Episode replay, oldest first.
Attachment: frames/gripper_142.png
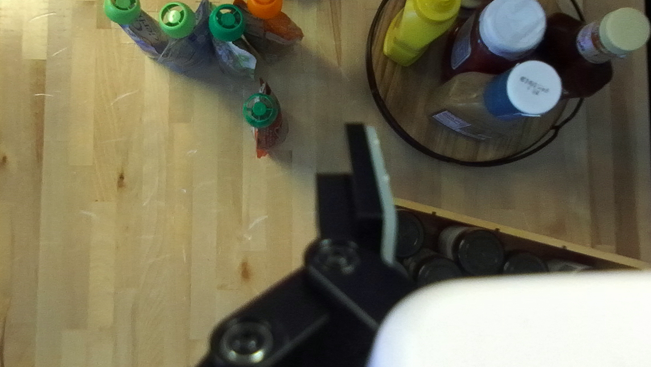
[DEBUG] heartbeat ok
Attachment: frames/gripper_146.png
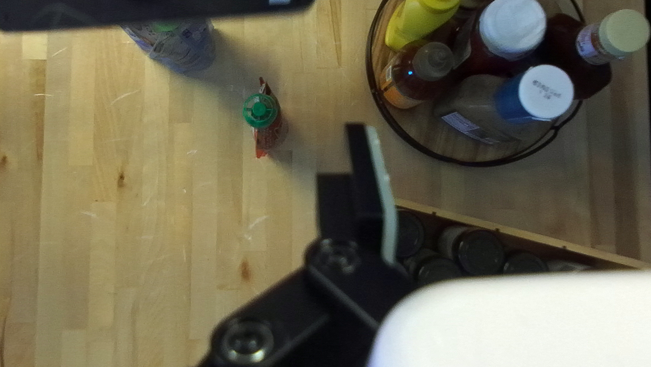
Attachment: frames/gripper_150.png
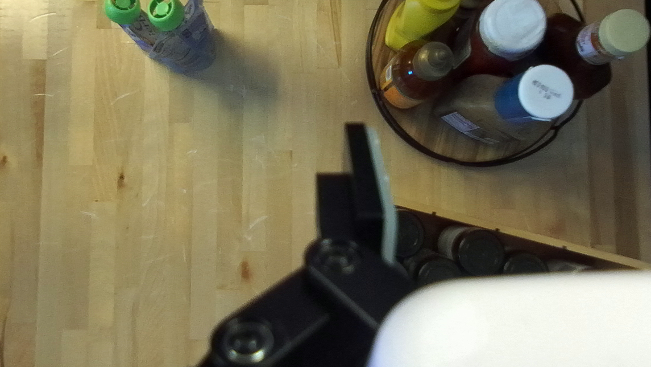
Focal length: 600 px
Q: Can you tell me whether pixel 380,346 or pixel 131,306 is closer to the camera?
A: Pixel 380,346.
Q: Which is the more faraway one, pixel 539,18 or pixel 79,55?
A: Pixel 79,55.
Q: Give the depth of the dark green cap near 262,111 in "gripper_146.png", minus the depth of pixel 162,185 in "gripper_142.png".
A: -5.3 inches.
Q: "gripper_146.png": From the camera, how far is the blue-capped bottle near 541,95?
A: About 17.8 inches.
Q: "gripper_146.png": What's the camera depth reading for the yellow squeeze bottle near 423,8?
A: About 20.9 inches.
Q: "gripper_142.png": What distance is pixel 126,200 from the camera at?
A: About 26.3 inches.
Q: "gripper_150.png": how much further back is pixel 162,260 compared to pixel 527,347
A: About 23.1 inches.
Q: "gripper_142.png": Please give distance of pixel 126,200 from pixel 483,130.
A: About 15.5 inches.
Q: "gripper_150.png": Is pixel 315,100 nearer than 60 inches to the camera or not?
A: Yes.
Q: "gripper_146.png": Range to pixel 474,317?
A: About 3.5 inches.
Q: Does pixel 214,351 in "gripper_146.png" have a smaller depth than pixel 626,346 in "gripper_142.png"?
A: No.
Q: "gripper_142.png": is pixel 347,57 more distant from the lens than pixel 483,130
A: Yes.
